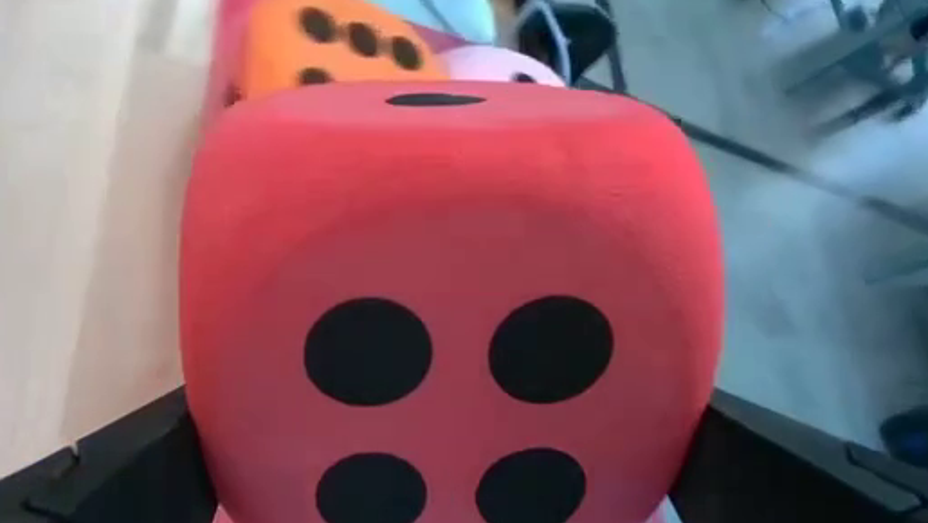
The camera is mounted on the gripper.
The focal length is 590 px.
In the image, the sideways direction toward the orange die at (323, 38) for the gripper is left.
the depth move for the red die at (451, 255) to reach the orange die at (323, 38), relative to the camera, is farther
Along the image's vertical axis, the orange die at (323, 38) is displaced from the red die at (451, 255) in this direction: up.
